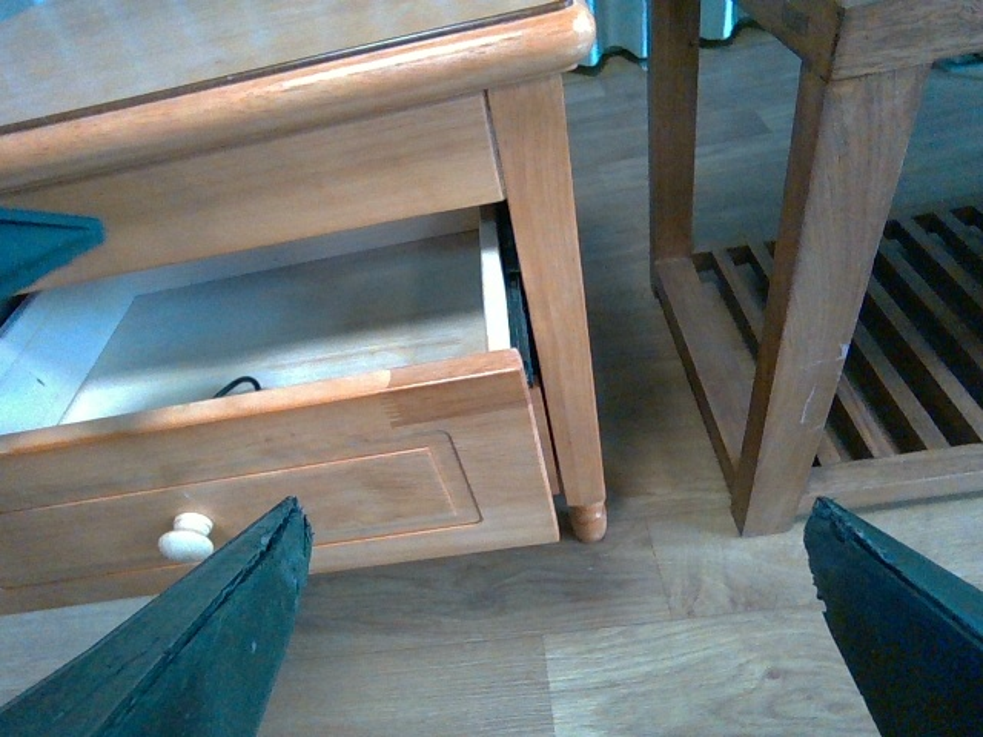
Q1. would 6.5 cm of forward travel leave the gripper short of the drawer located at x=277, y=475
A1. Yep

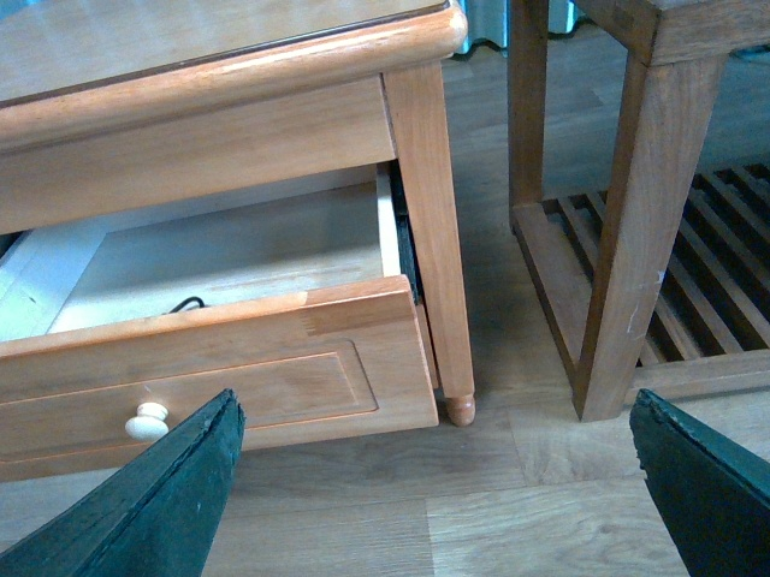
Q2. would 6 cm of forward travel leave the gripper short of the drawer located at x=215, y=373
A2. Yep

